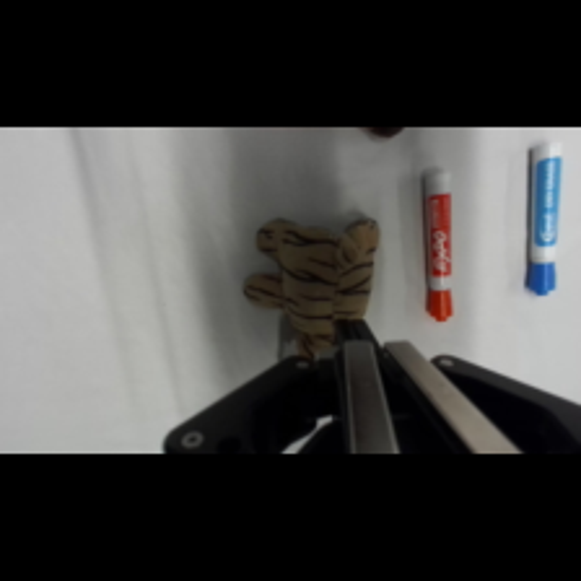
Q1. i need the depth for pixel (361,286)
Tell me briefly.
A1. Estimated at 21.1 cm.

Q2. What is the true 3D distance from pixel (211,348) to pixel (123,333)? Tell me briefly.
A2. About 7.3 cm.

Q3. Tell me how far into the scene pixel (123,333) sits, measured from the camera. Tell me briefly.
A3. Around 26.2 cm.

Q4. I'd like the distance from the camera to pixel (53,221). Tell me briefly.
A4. Around 23.9 cm.

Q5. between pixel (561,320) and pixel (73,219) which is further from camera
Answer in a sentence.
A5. Pixel (561,320), it's more distant.

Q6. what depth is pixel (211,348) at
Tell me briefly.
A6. 27.1 cm or so.

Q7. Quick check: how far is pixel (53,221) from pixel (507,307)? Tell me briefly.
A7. Looks like 38.5 cm.

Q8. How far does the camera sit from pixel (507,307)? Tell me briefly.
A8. Approximately 28.4 cm.

